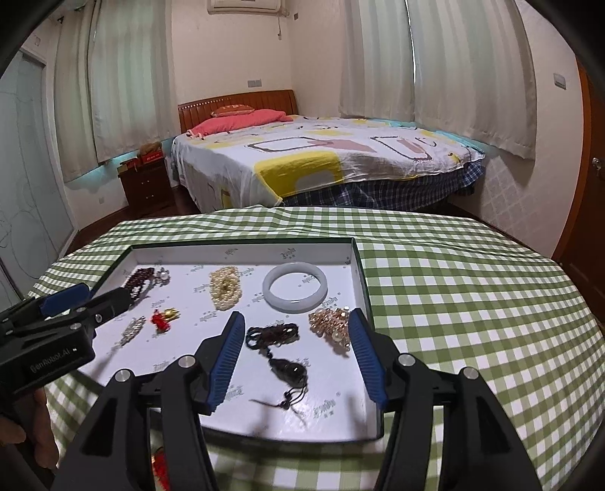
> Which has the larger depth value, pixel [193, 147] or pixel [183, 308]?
pixel [193, 147]
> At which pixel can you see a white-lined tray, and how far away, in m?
[242, 251], 0.282 metres
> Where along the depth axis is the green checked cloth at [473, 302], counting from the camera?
approx. 0.205 metres
